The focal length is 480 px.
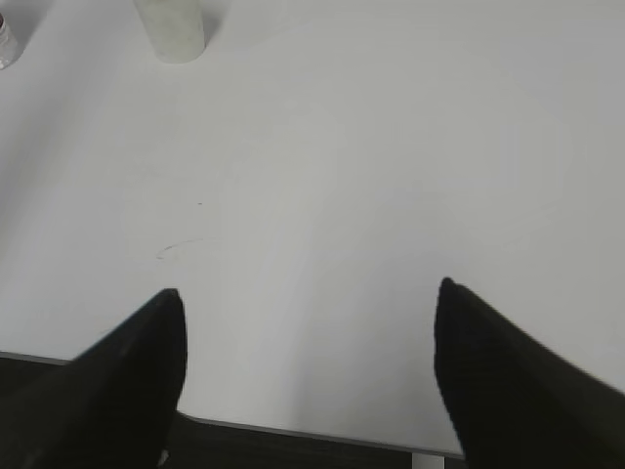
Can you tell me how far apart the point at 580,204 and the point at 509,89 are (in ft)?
0.469

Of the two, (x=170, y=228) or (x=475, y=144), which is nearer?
(x=170, y=228)

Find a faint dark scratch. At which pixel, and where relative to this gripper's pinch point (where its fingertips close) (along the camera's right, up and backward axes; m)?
(179, 246), offset (-0.106, 0.002, -0.257)

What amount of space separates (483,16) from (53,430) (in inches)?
23.18

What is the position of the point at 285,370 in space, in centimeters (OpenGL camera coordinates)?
(-2.0, -10.4, -32.4)

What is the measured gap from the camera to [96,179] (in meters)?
0.417

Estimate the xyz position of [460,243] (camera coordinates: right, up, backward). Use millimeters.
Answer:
(115, -21, -378)

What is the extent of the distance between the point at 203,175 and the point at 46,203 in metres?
0.130

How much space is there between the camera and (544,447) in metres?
0.071

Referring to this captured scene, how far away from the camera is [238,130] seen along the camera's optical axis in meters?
0.449

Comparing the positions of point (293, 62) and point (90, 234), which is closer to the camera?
point (90, 234)

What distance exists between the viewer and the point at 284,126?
0.452 meters

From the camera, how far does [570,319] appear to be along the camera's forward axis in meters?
0.343

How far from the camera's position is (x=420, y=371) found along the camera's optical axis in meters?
0.323

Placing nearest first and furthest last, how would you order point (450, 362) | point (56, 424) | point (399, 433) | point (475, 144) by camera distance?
point (56, 424), point (450, 362), point (399, 433), point (475, 144)

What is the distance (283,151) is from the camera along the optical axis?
434mm

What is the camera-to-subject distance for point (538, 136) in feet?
1.447

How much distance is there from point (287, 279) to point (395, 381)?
10.5 centimetres
